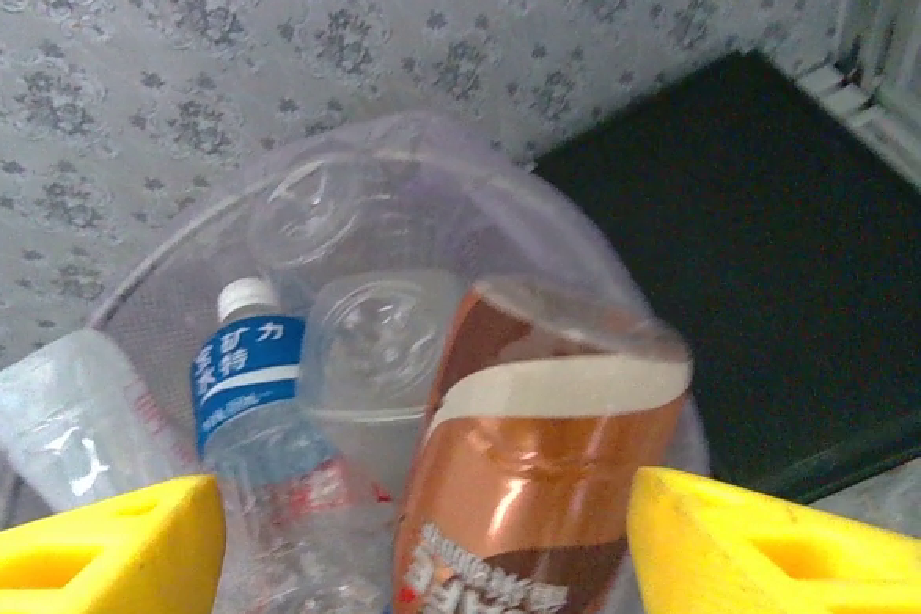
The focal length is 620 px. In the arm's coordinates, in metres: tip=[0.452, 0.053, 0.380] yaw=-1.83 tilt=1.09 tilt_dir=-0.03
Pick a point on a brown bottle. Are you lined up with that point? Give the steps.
Brown bottle: pixel (544, 522)
Where the gripper would land if lowered vertically: (517, 551)
Gap right in the picture: about 0.007 m
Gap up in the picture: about 0.005 m
Picture right, in the arm's axes = (cos(yaw), sin(yaw)) = (cos(-1.83), sin(-1.83)) = (-0.256, -0.967)
Picture up, in the arm's axes = (-sin(yaw), cos(yaw)) = (0.967, -0.256)
Move = gap right * picture right + gap up * picture up = 0.007 * (-0.256, -0.967) + 0.005 * (0.967, -0.256) = (0.003, -0.008) m
Target = tip + move = (0.452, 0.053) + (0.003, -0.008) = (0.455, 0.045) m
Distance to move = sqrt(0.003^2 + (-0.008)^2) = 0.009 m
Lined up (within 0.02 m)? 0.009 < 0.02, so yes
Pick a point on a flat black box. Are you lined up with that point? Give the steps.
Flat black box: pixel (733, 239)
Where the gripper would land if lowered vertically: (517, 551)
Gap right in the picture: about 0.096 m
Gap up in the picture: about 0.220 m
Picture right, in the arm's axes = (cos(yaw), sin(yaw)) = (cos(-1.83), sin(-1.83)) = (-0.256, -0.967)
Picture up, in the arm's axes = (-sin(yaw), cos(yaw)) = (0.967, -0.256)
Move = gap right * picture right + gap up * picture up = 0.096 * (-0.256, -0.967) + 0.220 * (0.967, -0.256) = (0.188, -0.149) m
Target = tip + move = (0.452, 0.053) + (0.188, -0.149) = (0.640, -0.096) m
Distance to move = sqrt(0.188^2 + (-0.149)^2) = 0.240 m
Lined up (within 0.02 m)? 0.240 >= 0.02, so no
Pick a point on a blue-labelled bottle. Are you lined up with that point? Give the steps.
Blue-labelled bottle: pixel (250, 380)
Where the gripper would land if lowered vertically: (517, 551)
Gap right in the picture: about -0.113 m
Gap up in the picture: about 0.078 m
Picture right, in the arm's axes = (cos(yaw), sin(yaw)) = (cos(-1.83), sin(-1.83)) = (-0.256, -0.967)
Picture up, in the arm's axes = (-sin(yaw), cos(yaw)) = (0.967, -0.256)
Move = gap right * picture right + gap up * picture up = -0.113 * (-0.256, -0.967) + 0.078 * (0.967, -0.256) = (0.104, 0.089) m
Target = tip + move = (0.452, 0.053) + (0.104, 0.089) = (0.556, 0.142) m
Distance to move = sqrt(0.104^2 + 0.089^2) = 0.137 m
Lined up (within 0.02 m)? 0.137 >= 0.02, so no
